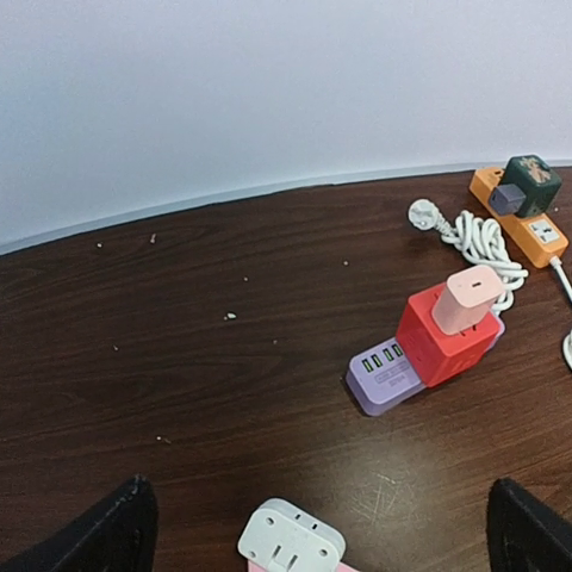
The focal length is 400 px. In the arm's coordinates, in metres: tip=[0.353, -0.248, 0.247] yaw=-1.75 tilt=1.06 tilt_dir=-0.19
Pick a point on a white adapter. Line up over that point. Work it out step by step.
White adapter: at (281, 539)
Going straight down, the gripper lands at: (313, 532)
Error right in the image ≈ -0.021 m
Error up in the image ≈ -0.004 m
Image right, in the arm's axes = (cos(yaw), sin(yaw)) = (cos(-1.75), sin(-1.75)) = (-0.178, -0.984)
Image up, in the arm's axes = (-sin(yaw), cos(yaw)) = (0.984, -0.178)
Move = error right · image right + error up · image up = -0.021 · (-0.178, -0.984) + (-0.004) · (0.984, -0.178) = (0.000, 0.021) m
New position = tip + move = (0.353, -0.248) + (0.000, 0.021) = (0.353, -0.227) m
Distance to move = √(0.000² + 0.021²) = 0.021 m
Lined up before moving (within 0.02 m)? 0.021 ≥ 0.02, so no
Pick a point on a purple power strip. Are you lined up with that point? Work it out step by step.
Purple power strip: at (383, 380)
Going straight down, the gripper lands at: (313, 532)
Error right in the image ≈ 0.058 m
Error up in the image ≈ 0.129 m
Image right, in the arm's axes = (cos(yaw), sin(yaw)) = (cos(-1.75), sin(-1.75)) = (-0.178, -0.984)
Image up, in the arm's axes = (-sin(yaw), cos(yaw)) = (0.984, -0.178)
Move = error right · image right + error up · image up = 0.058 · (-0.178, -0.984) + 0.129 · (0.984, -0.178) = (0.117, -0.080) m
New position = tip + move = (0.353, -0.248) + (0.117, -0.080) = (0.470, -0.328) m
Distance to move = √(0.117² + (-0.080)²) = 0.142 m
Lined up (within 0.02 m)? 0.142 ≥ 0.02, so no
